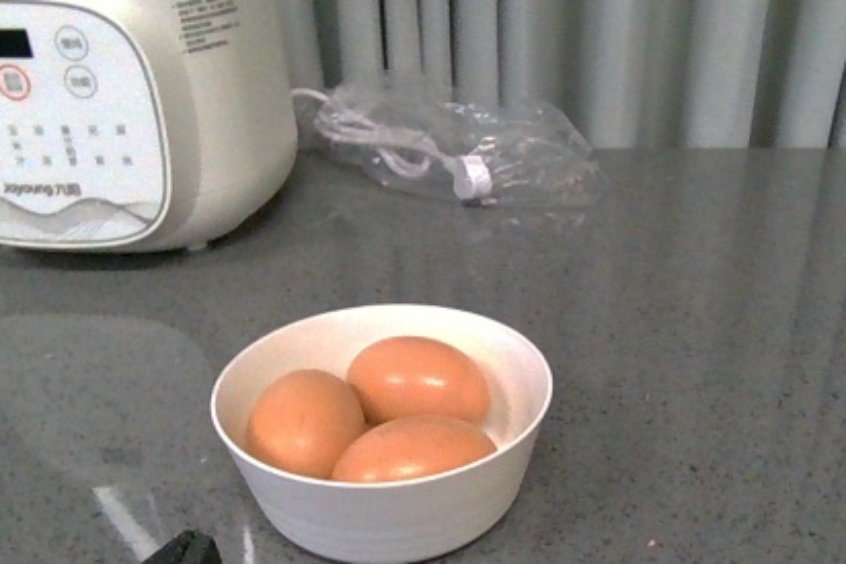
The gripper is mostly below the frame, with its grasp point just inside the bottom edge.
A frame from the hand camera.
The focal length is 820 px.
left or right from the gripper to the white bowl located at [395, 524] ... left
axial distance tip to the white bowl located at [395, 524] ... 0.12m
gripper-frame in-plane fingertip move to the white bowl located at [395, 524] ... left 0.03m; down 0.10m
